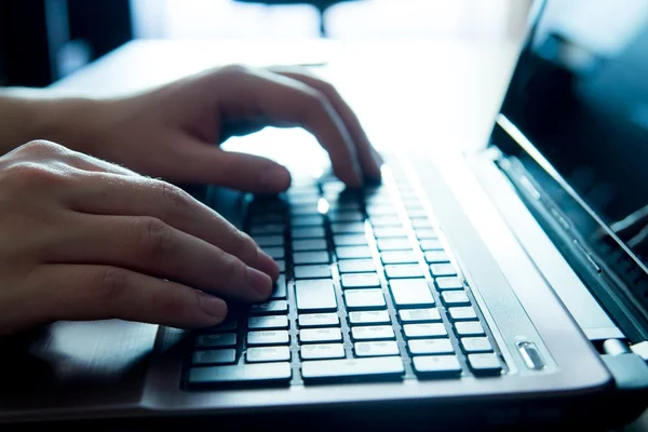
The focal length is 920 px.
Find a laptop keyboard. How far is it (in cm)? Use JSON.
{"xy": [349, 297], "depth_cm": 33.8}
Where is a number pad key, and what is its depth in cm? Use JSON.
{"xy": [268, 354], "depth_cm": 30.7}
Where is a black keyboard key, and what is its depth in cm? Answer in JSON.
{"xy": [242, 374], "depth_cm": 29.8}
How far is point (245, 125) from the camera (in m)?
0.46
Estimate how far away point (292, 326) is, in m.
0.32
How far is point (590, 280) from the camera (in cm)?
36.9
